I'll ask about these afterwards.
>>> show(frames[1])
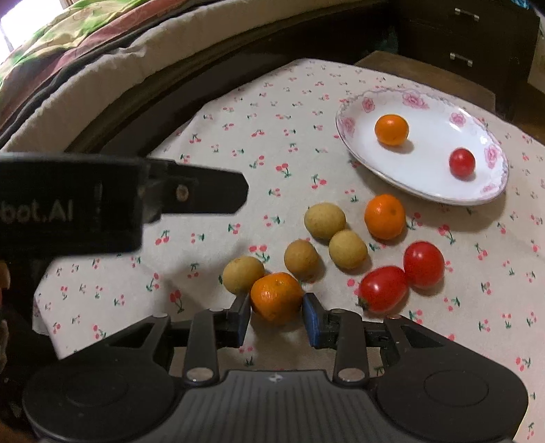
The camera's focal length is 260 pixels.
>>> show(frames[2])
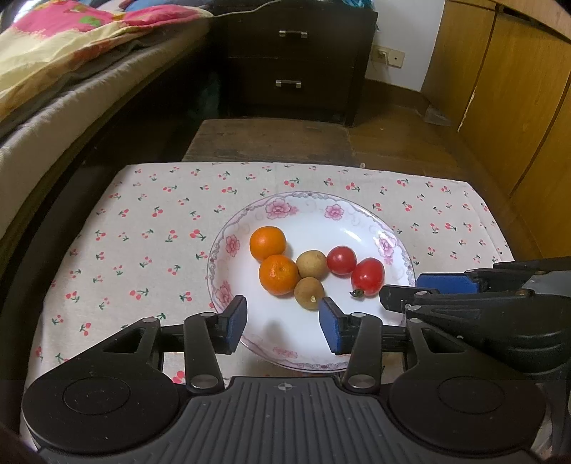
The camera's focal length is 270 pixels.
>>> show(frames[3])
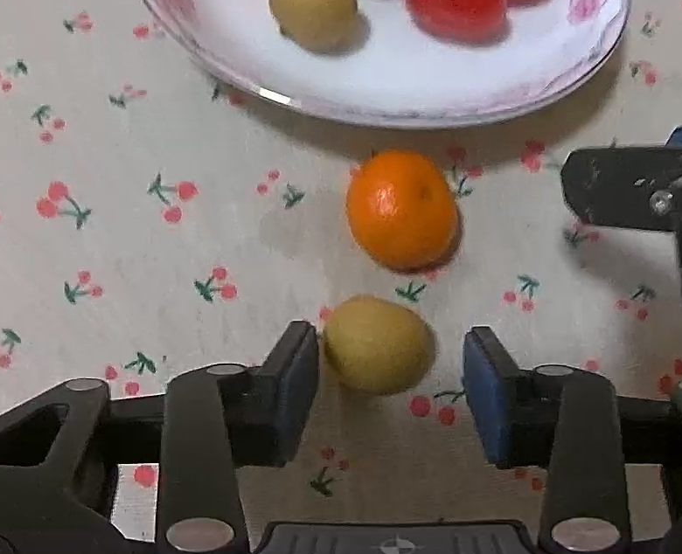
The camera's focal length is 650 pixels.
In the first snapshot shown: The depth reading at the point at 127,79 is 0.241m.
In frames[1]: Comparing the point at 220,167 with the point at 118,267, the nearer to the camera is the point at 118,267.
